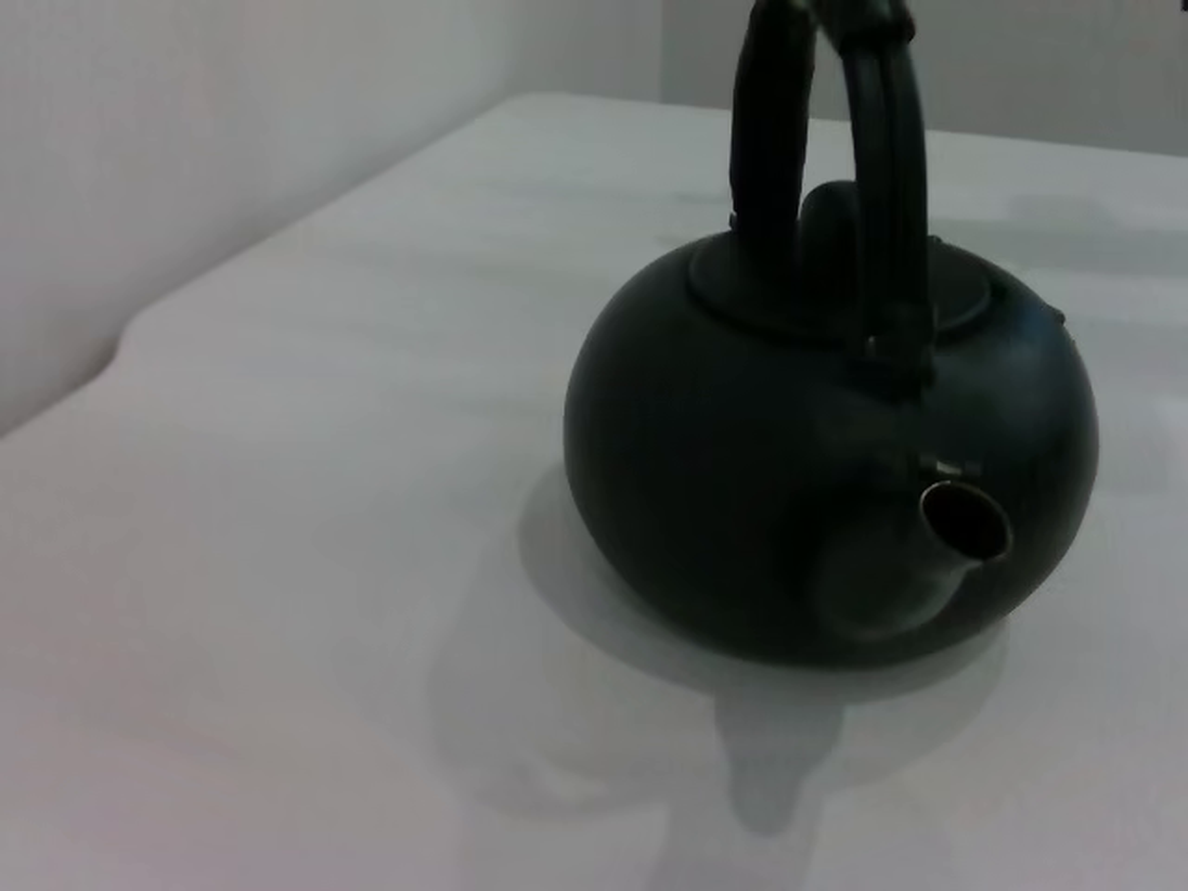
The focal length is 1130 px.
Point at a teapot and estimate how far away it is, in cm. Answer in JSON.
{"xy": [836, 466], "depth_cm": 23.4}
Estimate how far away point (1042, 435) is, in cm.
24.4
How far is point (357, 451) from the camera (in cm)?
38.1
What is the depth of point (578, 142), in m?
0.672
